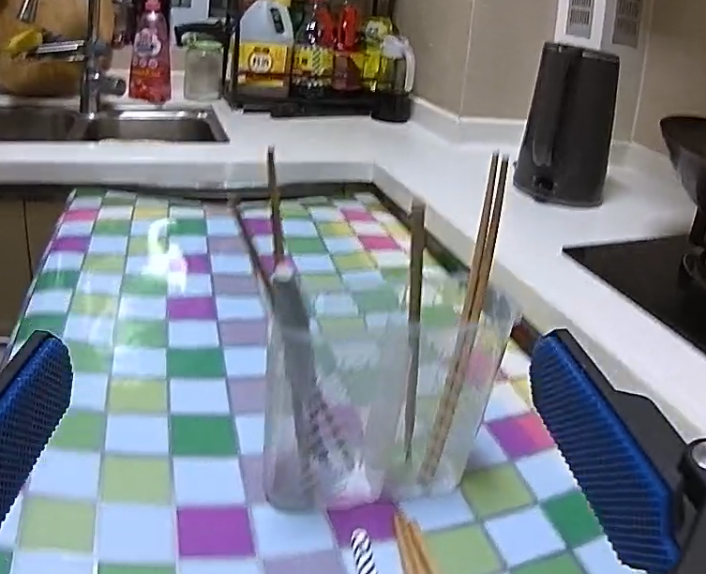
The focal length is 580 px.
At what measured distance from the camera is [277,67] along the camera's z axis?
1217 millimetres

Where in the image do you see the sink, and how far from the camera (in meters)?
[59,124], 1.126 meters

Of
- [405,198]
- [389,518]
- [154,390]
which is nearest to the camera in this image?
[389,518]

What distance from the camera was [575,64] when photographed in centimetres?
75.3

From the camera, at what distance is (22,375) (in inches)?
3.59

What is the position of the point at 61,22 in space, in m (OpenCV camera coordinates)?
(-0.608, -0.530, 0.995)

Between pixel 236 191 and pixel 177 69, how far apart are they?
0.60 m

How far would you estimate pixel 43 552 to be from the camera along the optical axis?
29.3 centimetres

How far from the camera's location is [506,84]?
110.7 cm

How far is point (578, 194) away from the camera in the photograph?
842 millimetres

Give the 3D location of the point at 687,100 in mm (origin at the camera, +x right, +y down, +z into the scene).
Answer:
(672, -329, 960)

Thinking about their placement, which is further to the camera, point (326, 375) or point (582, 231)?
point (582, 231)

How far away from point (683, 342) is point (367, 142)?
2.425ft

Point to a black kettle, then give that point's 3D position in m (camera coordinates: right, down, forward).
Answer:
(570, 124), at (0.327, -0.228, 0.790)

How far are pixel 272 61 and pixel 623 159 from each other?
81.2 centimetres

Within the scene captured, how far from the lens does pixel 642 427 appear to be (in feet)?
0.29

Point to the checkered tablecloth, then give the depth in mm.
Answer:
[153, 461], 388 mm

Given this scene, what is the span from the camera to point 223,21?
1.34 meters

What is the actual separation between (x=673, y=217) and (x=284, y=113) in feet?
2.73

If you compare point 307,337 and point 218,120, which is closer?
point 307,337

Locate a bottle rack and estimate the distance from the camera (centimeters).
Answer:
[317, 30], 123.1 centimeters

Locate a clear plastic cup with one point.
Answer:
(387, 405)
